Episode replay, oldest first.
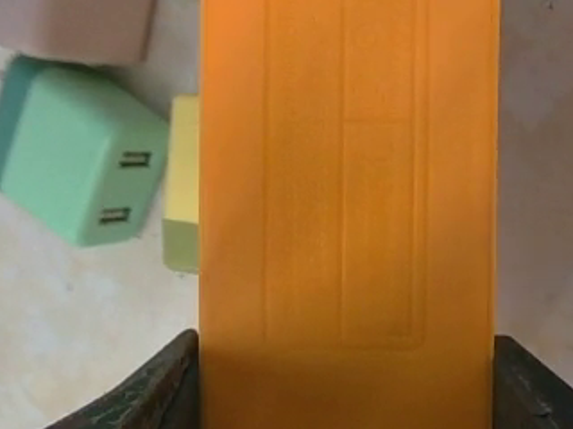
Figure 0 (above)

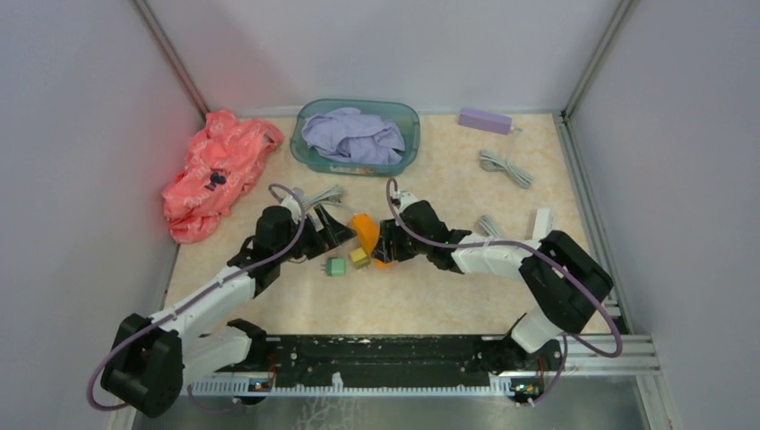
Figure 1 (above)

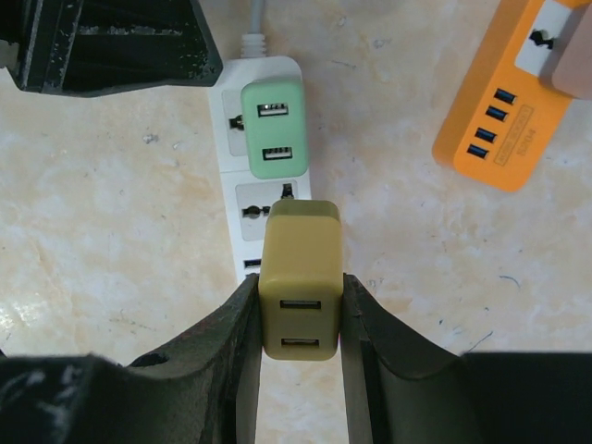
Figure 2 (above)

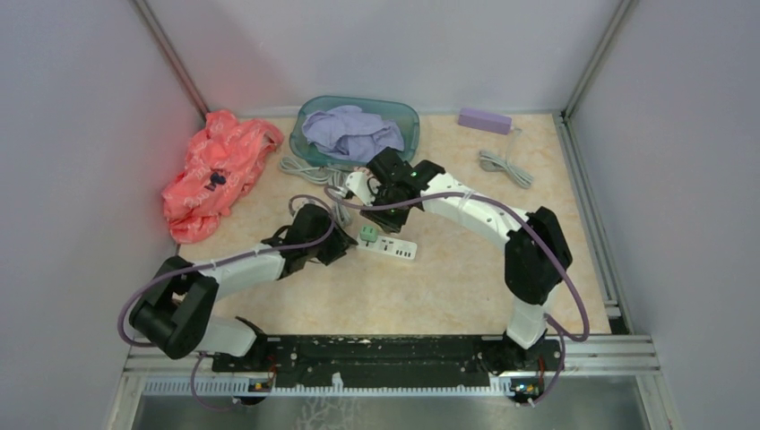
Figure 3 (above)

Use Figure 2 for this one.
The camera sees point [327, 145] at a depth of 9.6 inches.
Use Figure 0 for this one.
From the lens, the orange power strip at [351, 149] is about 5.0 inches away.
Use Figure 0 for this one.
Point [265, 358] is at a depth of 5.0 inches.
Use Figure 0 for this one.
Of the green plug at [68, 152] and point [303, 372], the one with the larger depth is the green plug at [68, 152].
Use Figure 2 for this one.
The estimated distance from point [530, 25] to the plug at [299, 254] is 6.8 inches.
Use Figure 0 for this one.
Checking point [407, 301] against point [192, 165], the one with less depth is point [407, 301].
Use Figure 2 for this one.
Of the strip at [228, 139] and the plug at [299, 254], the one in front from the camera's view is the plug.
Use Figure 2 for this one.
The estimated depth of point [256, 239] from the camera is 9.1 inches.
